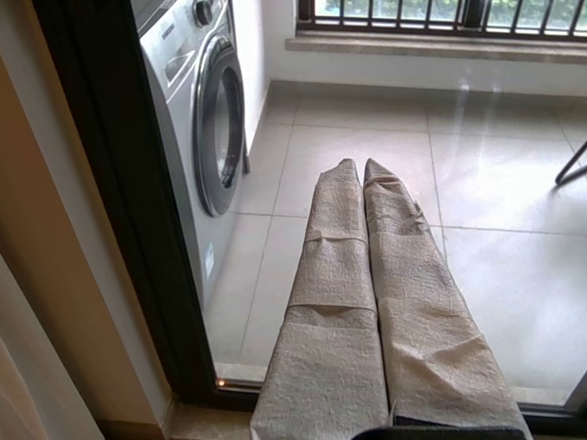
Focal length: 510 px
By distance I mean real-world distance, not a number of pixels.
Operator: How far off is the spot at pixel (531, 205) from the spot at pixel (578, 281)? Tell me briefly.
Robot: About 0.32 m apart.
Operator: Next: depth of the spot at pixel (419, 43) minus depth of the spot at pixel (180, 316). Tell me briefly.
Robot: Roughly 1.04 m farther from the camera.
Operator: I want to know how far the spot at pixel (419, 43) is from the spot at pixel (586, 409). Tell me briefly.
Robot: Around 1.48 m, point to point.
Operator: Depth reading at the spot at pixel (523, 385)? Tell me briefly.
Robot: The camera is 1.28 m from the spot at pixel (523, 385).
